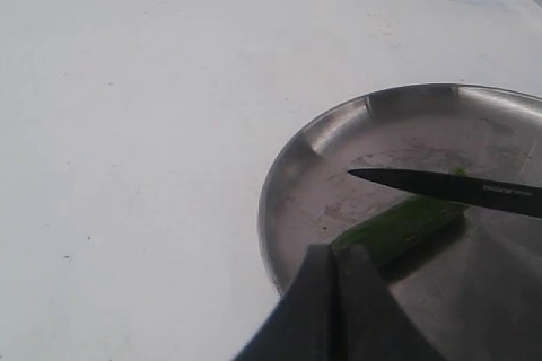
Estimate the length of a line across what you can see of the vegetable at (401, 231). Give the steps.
Actual size ≈ 2.3 cm
Opposite edges: (389, 209), (410, 247)
Size in pixels = sqrt((410 - 389)^2 + (247 - 209)^2) = 43 px
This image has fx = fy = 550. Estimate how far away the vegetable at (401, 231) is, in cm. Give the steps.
Depth = focal length * actual size / size in pixels = 550 * 2.3 / 43 = 29.4 cm
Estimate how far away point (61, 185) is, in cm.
33.8
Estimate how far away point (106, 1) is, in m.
0.567
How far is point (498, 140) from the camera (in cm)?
37.2
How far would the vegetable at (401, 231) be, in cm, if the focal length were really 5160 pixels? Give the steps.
Depth = focal length * actual size / size in pixels = 5160 * 2.3 / 43 = 276.0 cm
